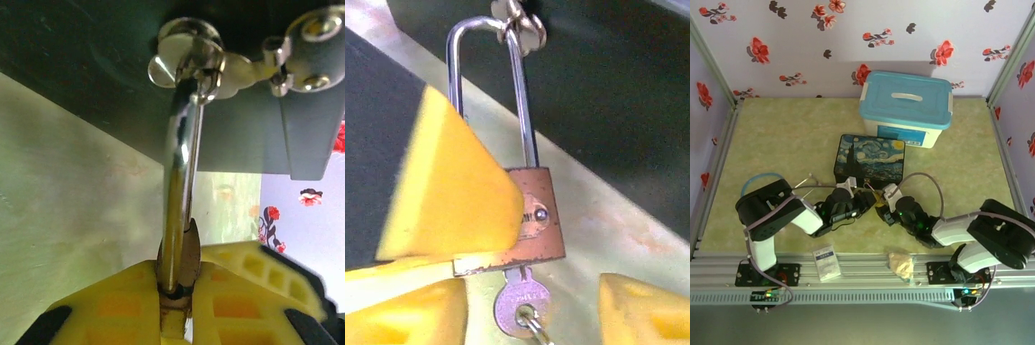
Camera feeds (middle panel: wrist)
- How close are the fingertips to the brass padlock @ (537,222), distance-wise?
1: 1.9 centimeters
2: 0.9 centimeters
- 1
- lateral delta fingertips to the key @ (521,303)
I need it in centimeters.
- left by 0.3 centimeters
